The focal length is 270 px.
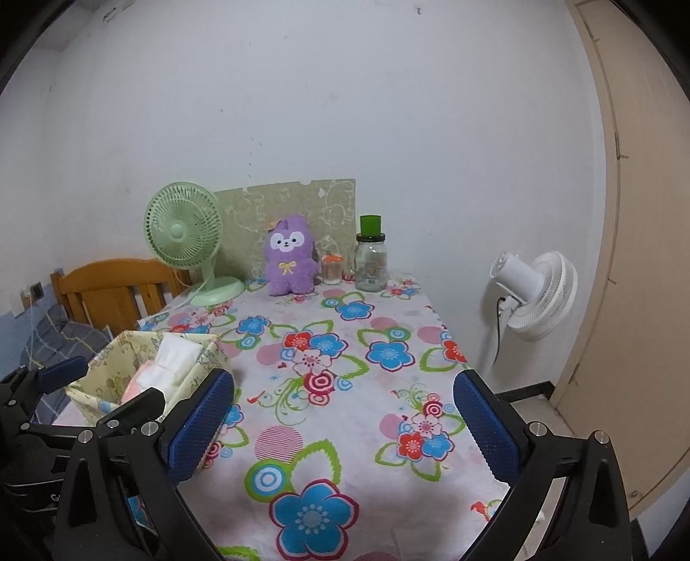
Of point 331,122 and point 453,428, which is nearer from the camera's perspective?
point 453,428

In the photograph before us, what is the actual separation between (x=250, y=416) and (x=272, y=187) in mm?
631

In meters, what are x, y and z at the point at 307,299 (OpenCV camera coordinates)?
(-0.088, 0.009, 0.658)

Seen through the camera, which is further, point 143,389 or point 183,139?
point 183,139

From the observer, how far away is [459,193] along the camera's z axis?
0.721m

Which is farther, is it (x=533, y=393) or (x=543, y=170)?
(x=533, y=393)

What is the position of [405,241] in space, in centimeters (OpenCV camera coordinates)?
(19.0, -16.5, 78.4)

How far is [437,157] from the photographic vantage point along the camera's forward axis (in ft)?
2.234

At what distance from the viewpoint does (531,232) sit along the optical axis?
0.763 m

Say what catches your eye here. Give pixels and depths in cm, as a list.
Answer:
- white floor fan [534,294]: 63.3 cm
- flowered tablecloth [327,388]: 37.1 cm
- purple plush toy [287,256]: 67.4 cm

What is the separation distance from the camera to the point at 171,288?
0.782 m

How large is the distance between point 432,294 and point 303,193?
1.712ft

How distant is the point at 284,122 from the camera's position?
0.636 m

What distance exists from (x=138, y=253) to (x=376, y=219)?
85.5 cm

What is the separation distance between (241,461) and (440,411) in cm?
25.8

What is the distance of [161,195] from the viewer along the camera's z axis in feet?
1.613

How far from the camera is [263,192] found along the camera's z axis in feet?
2.367

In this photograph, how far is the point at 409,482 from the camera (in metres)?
0.224
